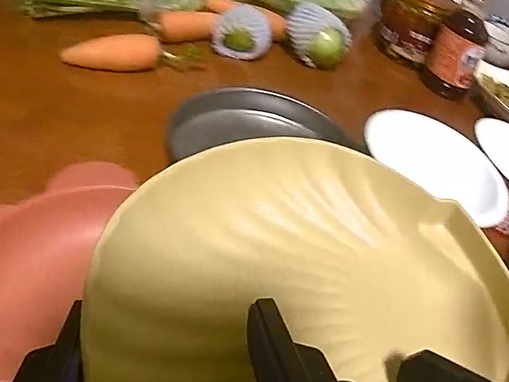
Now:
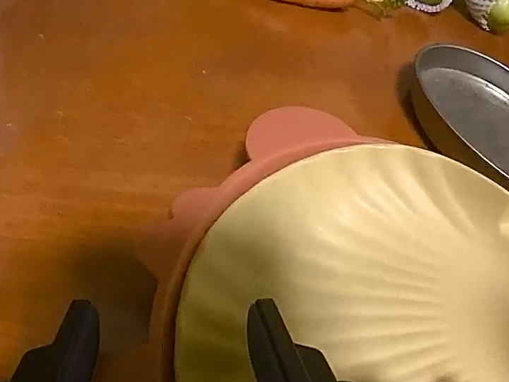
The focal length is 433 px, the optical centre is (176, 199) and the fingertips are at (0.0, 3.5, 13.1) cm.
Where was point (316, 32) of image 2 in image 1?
[123, 92]
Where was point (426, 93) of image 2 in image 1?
[173, 135]
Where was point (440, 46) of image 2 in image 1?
[217, 92]
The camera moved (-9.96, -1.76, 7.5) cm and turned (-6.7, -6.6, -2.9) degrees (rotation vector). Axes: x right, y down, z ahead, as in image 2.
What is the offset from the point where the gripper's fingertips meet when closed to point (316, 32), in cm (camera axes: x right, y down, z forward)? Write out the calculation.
Match in image 1: (123, 92)
Lens distortion: too large to triangulate
Estimated depth ~ 26.8 cm
Right of the camera ~ 9.5 cm
Down from the camera ~ -11.3 cm
Offset = (right, down, depth) - fingertips = (9.5, -11.3, 26.8) - (0.0, 3.5, 13.1) = (9.5, -14.8, 13.7) cm
Between the fingers? no
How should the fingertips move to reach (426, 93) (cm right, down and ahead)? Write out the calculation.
Match in image 1: (173, 135)
Lens distortion: too large to triangulate
Estimated depth ~ 19.6 cm
Right of the camera ~ 13.2 cm
Down from the camera ~ -5.6 cm
Offset = (right, down, depth) - fingertips = (13.2, -5.6, 19.6) - (0.0, 3.5, 13.1) = (13.2, -9.1, 6.5) cm
Between the fingers? no
